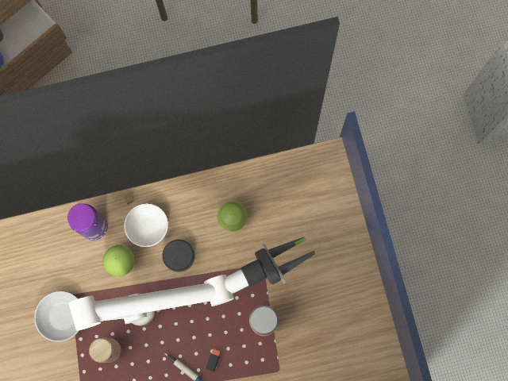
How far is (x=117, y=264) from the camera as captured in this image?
199.8 cm

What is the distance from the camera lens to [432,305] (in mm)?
2959

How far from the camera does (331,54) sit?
6.793 feet

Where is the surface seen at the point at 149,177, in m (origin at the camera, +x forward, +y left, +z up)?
(2.836, 0.386, 0.048)

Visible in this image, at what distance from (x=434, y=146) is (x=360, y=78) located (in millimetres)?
408

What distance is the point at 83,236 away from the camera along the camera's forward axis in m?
2.017

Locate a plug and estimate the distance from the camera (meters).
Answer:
(213,360), 2.003 meters

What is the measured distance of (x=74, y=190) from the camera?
2.764 metres

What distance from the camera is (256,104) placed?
232.4 cm

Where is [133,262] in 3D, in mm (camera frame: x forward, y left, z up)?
(2029, 318, -190)

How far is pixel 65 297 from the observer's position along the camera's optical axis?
2039 millimetres

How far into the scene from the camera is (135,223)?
6.860ft

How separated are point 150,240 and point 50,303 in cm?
31.1

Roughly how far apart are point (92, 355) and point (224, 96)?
79.7 cm

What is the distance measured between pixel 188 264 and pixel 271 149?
3.089 feet

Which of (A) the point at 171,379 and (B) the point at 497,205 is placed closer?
(A) the point at 171,379

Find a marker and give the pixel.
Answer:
(184, 368)

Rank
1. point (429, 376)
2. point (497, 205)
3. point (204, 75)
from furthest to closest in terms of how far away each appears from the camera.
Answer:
1. point (497, 205)
2. point (204, 75)
3. point (429, 376)

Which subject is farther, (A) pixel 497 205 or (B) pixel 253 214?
(A) pixel 497 205
